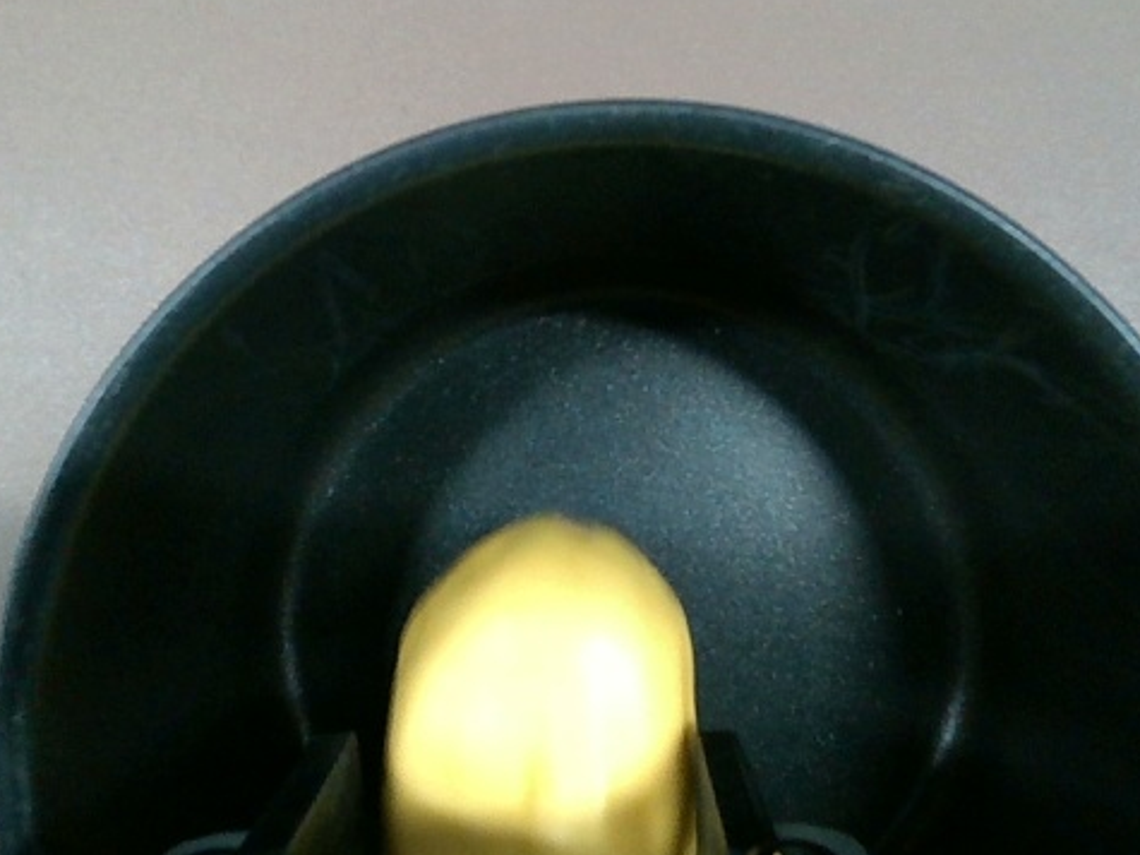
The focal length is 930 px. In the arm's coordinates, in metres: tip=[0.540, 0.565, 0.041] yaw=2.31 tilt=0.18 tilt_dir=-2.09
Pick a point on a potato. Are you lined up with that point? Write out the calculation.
Potato: pixel (541, 721)
Where the gripper would land: (525, 774)
Gap right in the image ≈ 0.006 m
Gap up in the image ≈ 0.016 m
Image right, in the arm's axes = (cos(yaw), sin(yaw)) = (cos(2.31), sin(2.31)) = (-0.674, 0.739)
Image up, in the arm's axes = (-sin(yaw), cos(yaw)) = (-0.739, -0.674)
Move = gap right · image right + gap up · image up = 0.006 · (-0.674, 0.739) + 0.016 · (-0.739, -0.674) = (-0.016, -0.006) m
Target = tip + move = (0.540, 0.565) + (-0.016, -0.006) = (0.524, 0.559) m
Length of the move = √((-0.016)² + (-0.006)²) = 0.017 m
Lined up (within 0.02 m)? 0.017 < 0.02, so yes
